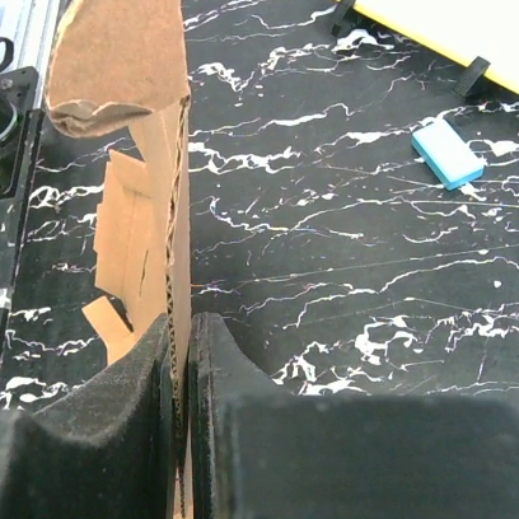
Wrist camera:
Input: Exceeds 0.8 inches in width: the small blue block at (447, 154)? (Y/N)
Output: Y.
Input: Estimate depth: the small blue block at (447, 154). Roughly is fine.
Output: Around 0.40 metres.
